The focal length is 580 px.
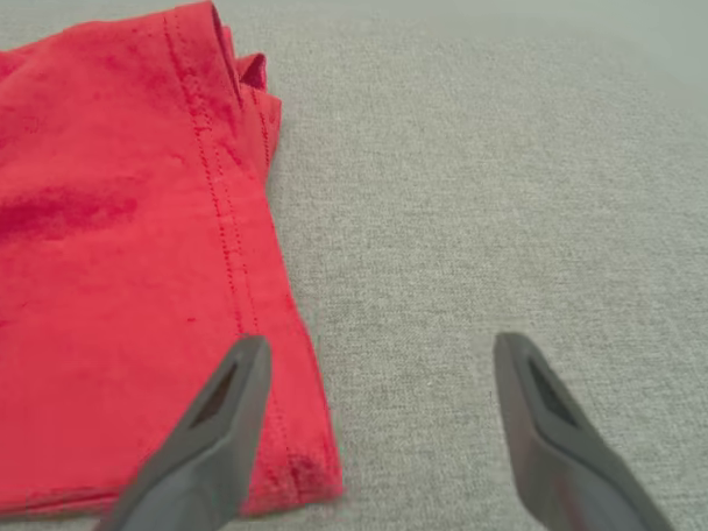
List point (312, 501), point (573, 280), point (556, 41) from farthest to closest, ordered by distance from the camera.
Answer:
point (556, 41) → point (573, 280) → point (312, 501)

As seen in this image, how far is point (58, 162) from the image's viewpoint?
18.3 centimetres

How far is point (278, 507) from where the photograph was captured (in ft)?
0.46

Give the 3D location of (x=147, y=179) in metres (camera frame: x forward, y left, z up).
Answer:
(0.193, 0.068, 0.028)

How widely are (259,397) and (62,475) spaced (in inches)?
2.70

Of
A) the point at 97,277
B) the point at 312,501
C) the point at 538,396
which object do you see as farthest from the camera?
the point at 97,277

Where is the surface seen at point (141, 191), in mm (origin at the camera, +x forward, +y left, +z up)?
(190, 69, 24)

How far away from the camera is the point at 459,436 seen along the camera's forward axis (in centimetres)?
16.0

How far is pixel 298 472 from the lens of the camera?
0.442 feet

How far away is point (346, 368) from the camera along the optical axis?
0.561ft

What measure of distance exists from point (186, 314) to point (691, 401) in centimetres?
15.7

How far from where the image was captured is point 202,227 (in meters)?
0.18

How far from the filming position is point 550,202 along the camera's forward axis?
0.24 metres

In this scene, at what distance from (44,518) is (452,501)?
0.333ft

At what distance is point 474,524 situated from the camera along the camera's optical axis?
0.471 ft

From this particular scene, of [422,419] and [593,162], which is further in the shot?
[593,162]

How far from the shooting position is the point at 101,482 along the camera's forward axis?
13.0cm

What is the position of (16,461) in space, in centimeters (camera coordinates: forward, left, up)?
(13.3, 8.0, -4.7)

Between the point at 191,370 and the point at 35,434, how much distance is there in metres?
0.04

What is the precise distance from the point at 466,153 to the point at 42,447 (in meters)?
0.20

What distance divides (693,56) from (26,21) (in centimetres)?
79.6

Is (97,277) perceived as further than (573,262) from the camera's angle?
No
